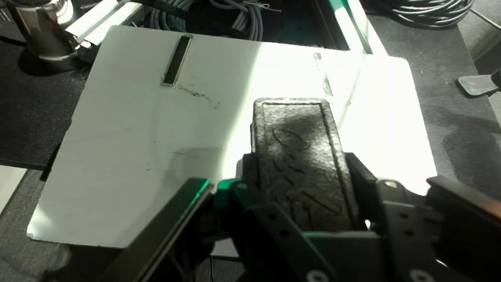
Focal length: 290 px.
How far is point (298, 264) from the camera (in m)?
0.073
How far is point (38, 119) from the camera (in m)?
0.287
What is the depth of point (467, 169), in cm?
32.0
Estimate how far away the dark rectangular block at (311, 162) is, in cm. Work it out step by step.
True size ≈ 4.7 cm
Opposite edges: (257, 175), (344, 155)
Apparent size = √((344 - 257)² + (175 - 155)²) = 89 px
Depth = focal length · true size / apparent size = 290 · 4.7 / 89 = 15.3 cm
